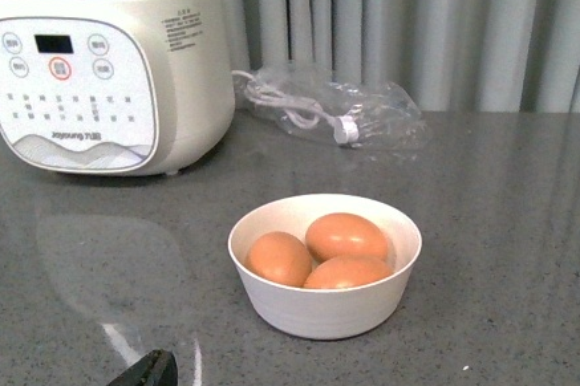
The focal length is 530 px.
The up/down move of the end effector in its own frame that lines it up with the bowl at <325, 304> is 10 centimetres down.
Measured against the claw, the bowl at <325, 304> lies left.
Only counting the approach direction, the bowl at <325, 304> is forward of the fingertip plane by 16 centimetres.
